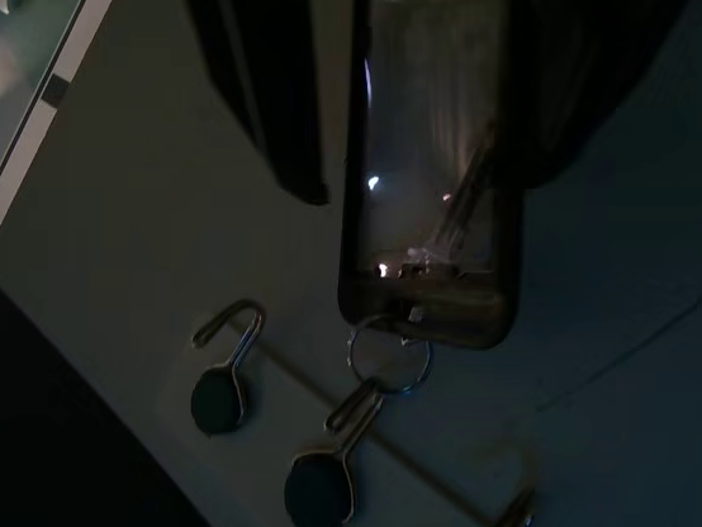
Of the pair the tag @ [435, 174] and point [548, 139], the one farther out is the tag @ [435, 174].
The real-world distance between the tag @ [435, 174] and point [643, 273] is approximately 5cm.
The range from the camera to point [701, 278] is 9cm.
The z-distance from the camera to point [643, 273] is 10cm.
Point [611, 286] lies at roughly 10cm from the camera.
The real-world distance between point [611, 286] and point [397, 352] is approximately 5cm.
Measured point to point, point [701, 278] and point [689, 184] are 2cm apart.
